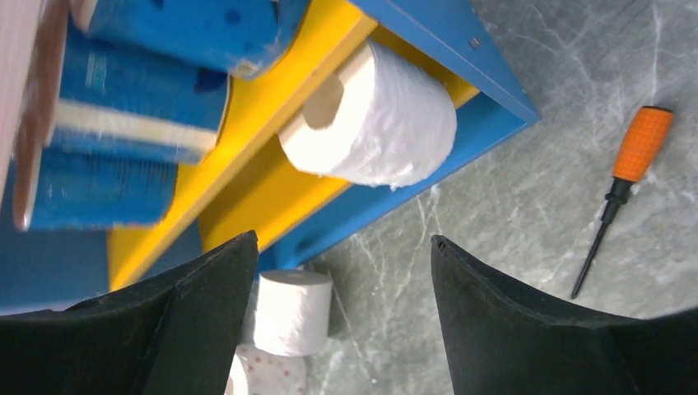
Operator: To make more packing room between the gripper and the white roll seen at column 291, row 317, which direction should the white roll be pushed, as seen from the camera, left or right?
Robot: Left.
Operator: To tap the white roll on the edge farthest from the gripper, which edge should the gripper aim for, left or right as seen by the camera?
Robot: Left.
